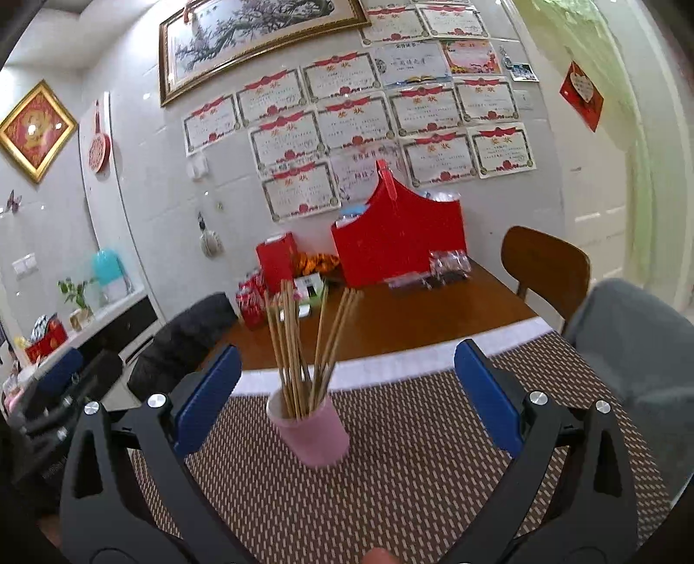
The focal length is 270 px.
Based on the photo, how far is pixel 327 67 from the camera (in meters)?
0.802

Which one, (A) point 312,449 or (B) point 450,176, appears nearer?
(A) point 312,449

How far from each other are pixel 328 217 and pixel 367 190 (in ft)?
0.581

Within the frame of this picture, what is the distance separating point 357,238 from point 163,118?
1069 mm

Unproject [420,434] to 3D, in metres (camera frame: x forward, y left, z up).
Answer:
(0.307, -0.098, -0.227)

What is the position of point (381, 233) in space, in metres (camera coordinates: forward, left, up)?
(0.794, -0.100, 0.105)

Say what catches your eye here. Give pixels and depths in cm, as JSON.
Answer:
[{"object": "wooden chair", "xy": [547, 269], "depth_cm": 61.8}]

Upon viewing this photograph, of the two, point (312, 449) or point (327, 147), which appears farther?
point (327, 147)

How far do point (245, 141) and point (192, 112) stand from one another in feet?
1.071

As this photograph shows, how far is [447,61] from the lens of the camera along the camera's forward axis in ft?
2.482

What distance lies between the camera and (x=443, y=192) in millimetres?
935

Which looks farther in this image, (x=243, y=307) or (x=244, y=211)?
(x=244, y=211)

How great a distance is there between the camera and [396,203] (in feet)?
2.471

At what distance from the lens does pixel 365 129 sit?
34.69 inches

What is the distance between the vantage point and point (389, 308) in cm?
67.9

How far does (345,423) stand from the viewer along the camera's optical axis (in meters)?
0.360

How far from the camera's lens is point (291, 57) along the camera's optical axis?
2.586 feet

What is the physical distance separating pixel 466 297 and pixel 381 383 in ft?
1.073
